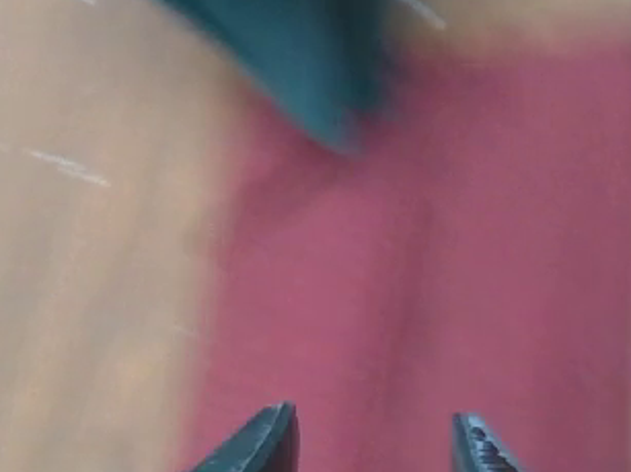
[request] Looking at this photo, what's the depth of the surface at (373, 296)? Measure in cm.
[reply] 29.0 cm
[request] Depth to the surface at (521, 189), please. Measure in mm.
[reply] 276 mm
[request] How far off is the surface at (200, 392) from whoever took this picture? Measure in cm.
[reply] 31.1 cm
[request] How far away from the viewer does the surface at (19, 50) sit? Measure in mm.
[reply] 430 mm
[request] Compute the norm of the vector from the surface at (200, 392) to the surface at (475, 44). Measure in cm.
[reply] 17.0 cm
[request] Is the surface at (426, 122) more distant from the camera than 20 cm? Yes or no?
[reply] yes
